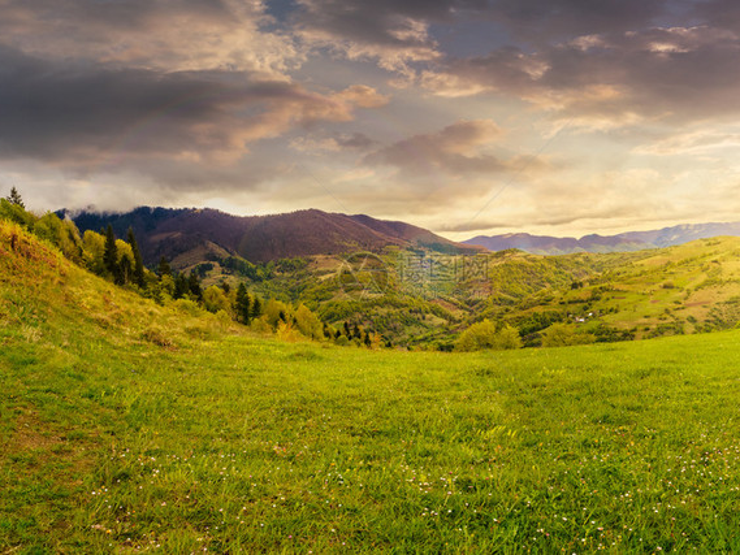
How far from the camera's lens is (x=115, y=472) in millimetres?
8787

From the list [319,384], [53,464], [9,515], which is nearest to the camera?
[9,515]

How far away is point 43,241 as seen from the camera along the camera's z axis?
32058mm

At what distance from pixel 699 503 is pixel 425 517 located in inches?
189

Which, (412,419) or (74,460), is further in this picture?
(412,419)

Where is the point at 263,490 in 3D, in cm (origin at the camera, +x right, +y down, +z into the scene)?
(-190, 398, 800)

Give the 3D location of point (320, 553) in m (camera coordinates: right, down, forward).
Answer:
(-0.66, 3.99, 6.12)

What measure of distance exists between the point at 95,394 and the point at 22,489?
5726 mm

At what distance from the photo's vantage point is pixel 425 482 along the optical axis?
26.2 ft

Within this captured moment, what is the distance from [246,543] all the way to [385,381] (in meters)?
12.0

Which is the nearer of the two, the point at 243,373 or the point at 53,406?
the point at 53,406

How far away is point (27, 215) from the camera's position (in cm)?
6593

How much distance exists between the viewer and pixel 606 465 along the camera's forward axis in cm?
839

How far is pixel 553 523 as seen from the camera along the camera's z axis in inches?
252

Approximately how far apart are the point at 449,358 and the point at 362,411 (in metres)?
16.9

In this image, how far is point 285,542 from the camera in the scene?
250 inches

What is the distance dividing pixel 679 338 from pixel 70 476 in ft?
167

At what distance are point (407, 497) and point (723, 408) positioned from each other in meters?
11.2

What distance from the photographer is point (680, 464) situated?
831 centimetres

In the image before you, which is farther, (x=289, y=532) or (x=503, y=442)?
(x=503, y=442)

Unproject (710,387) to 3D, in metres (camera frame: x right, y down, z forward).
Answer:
(13.06, 4.24, 14.44)

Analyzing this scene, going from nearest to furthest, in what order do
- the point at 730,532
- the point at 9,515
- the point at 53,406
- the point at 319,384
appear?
the point at 730,532, the point at 9,515, the point at 53,406, the point at 319,384

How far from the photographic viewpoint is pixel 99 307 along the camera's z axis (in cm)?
2509
